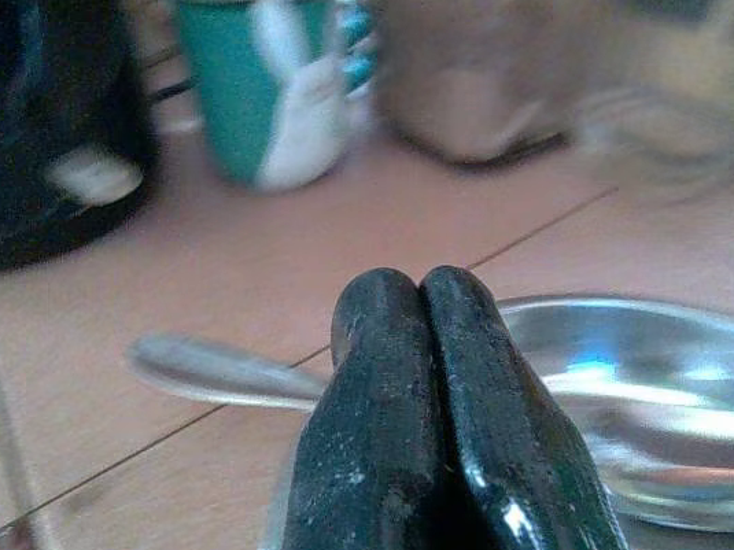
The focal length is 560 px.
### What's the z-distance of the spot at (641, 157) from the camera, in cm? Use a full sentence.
The spot at (641, 157) has a depth from the camera of 28 centimeters.

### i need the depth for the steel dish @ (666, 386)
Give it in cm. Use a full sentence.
The camera sees the steel dish @ (666, 386) at a depth of 18 centimeters.

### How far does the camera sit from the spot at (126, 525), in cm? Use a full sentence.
In this image, the depth of the spot at (126, 525) is roughly 16 centimeters.

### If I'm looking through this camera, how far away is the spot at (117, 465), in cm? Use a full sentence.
The distance between the lens and the spot at (117, 465) is 18 centimeters.

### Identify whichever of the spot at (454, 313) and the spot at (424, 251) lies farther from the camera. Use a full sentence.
Comparing the spot at (424, 251) and the spot at (454, 313), the more distant object is the spot at (424, 251).

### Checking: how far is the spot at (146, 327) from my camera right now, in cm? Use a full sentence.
The camera sees the spot at (146, 327) at a depth of 23 centimeters.

